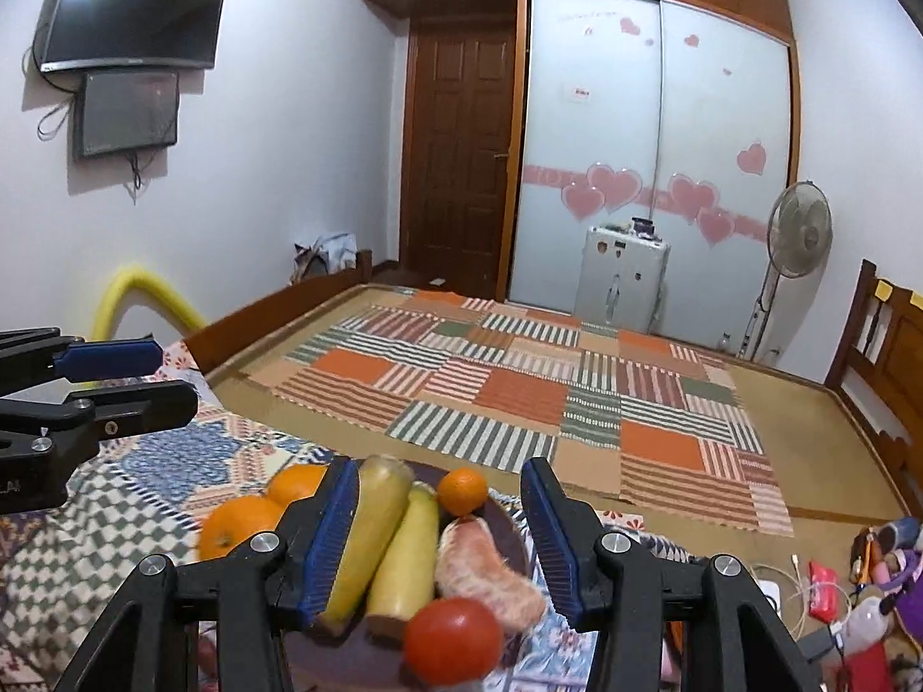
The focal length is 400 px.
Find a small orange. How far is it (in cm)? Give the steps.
Position in the image: (464, 488)
Edge pixels: (442, 505), (482, 475)
Span in the image = √((482 - 442)² + (505 - 475)²) = 50 px
Physical span ≈ 3.5 cm
Depth = focal length × physical span / span in the image = 400 × 3.5 / 50 = 28.0 cm
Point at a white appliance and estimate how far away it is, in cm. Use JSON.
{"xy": [619, 293], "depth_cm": 154.9}
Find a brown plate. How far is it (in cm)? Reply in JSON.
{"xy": [347, 663], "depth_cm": 17.0}
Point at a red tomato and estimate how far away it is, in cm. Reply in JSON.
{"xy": [453, 640], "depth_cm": 14.7}
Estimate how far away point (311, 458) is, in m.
0.352
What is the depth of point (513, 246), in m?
1.994
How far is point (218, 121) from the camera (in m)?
1.167
